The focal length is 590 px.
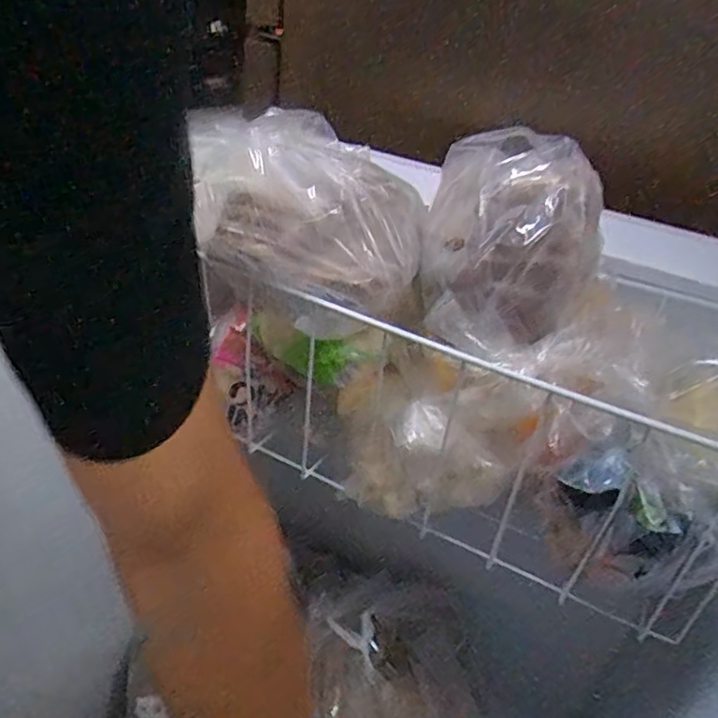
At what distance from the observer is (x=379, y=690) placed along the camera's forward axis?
23.01 inches

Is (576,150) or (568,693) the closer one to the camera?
(576,150)

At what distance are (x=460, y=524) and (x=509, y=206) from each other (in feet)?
0.806

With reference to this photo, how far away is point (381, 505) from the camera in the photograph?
49.0 centimetres

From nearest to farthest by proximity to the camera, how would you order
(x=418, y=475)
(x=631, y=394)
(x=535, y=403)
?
(x=631, y=394) < (x=535, y=403) < (x=418, y=475)

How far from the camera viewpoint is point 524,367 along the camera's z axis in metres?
0.414

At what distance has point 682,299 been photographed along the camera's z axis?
19.88 inches

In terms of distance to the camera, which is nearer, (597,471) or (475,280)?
(597,471)

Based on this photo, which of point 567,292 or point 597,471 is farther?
point 567,292

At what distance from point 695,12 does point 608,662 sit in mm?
449

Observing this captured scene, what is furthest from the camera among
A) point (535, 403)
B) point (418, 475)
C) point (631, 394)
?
point (418, 475)

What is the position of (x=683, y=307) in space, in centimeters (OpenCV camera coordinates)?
(28.1, -4.5, 51.5)

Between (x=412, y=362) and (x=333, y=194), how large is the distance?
0.464 feet

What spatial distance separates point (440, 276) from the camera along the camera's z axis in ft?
1.507

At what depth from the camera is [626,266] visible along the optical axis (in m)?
0.503

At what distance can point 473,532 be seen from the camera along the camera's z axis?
0.469 metres

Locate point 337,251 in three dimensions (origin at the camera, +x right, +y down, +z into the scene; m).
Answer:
(-0.015, -0.078, 0.431)

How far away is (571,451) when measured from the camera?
0.403 metres

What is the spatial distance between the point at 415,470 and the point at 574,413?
0.131 m

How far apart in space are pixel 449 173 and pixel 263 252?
177mm

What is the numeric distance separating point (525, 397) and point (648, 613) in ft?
0.594

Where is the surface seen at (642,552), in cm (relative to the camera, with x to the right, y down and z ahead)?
(17.8, 12.1, 37.3)

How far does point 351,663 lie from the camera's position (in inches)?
22.95
